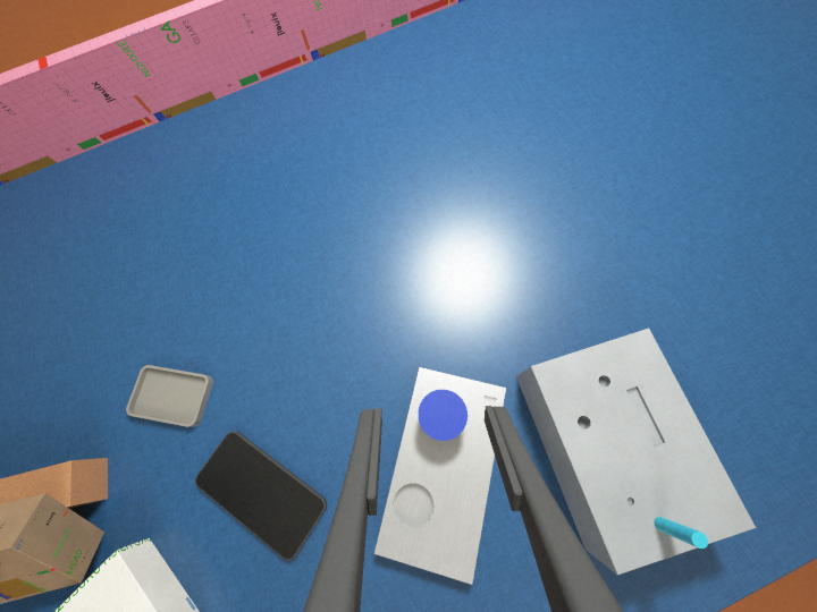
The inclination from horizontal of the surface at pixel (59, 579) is 55 deg.
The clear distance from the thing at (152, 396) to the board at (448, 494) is 9.4 inches.
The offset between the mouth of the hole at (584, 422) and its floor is 0.5 inches.
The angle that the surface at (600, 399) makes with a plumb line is 90 deg.
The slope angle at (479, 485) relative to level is 0 deg.
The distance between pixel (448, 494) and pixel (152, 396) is 14.5 inches.
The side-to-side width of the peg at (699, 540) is 0.4 inches.
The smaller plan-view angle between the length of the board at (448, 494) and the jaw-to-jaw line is 75 deg.
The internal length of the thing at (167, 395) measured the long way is 3.3 inches.
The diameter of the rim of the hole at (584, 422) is 0.5 inches.
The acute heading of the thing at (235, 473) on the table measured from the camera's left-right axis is 33 deg.
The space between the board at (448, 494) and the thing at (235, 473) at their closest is 2.5 inches.
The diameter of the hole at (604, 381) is 0.4 inches.
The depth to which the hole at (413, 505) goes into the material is 0.3 inches.
